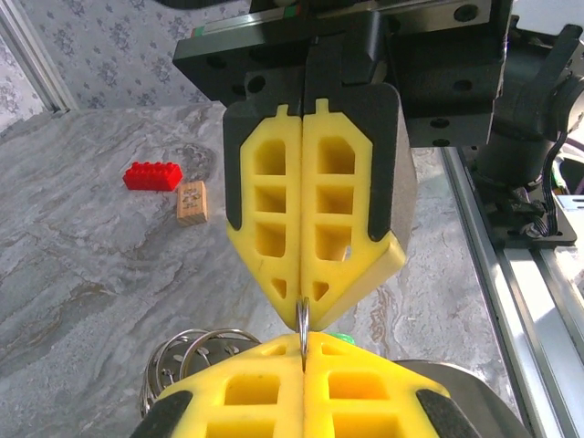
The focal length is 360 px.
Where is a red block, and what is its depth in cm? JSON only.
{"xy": [162, 177], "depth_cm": 43.2}
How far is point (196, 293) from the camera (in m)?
0.322
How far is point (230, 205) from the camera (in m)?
0.109
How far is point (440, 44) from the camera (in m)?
0.105
